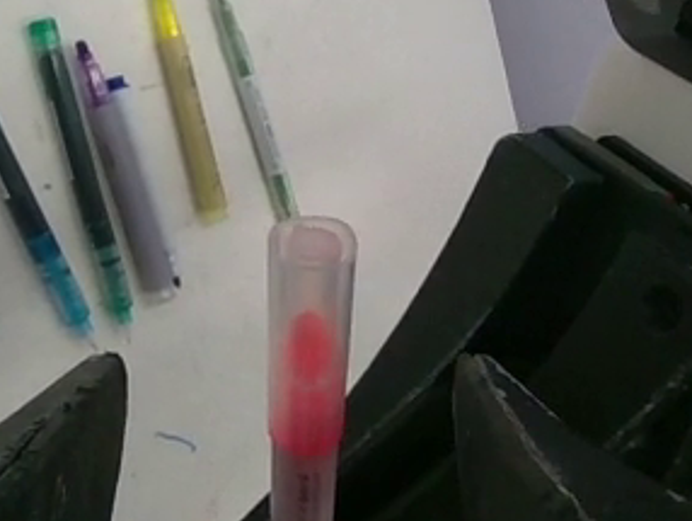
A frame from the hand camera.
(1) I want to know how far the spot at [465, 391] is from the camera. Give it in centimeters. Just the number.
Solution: 13.5
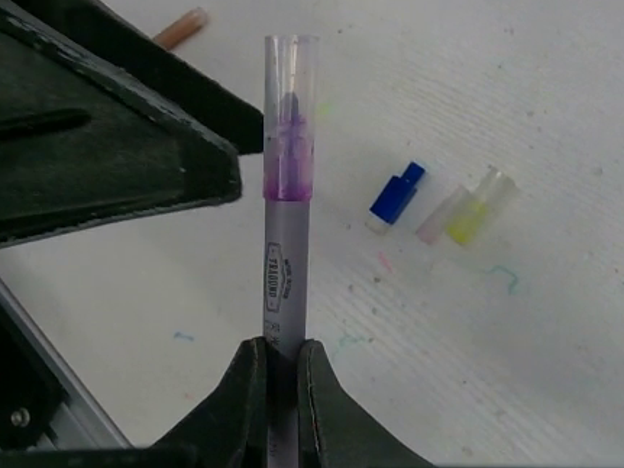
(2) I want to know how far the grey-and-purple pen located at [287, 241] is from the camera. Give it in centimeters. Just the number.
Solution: 13.5
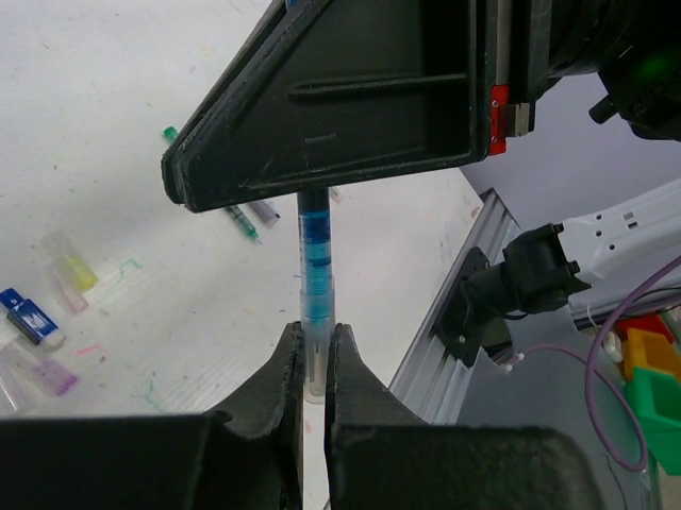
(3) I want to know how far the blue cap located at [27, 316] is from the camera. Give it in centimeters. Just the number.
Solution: 22.5
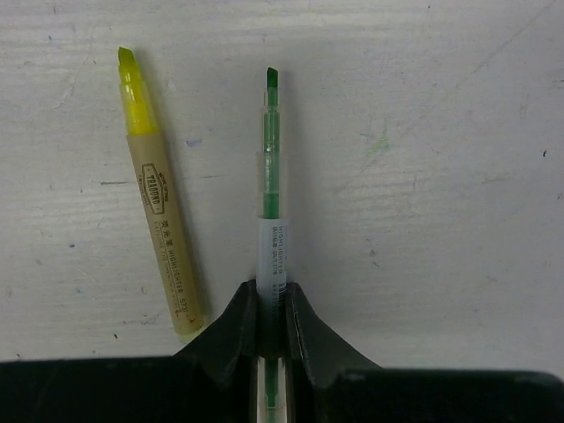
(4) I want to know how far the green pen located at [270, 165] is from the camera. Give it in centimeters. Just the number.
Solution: 12.7
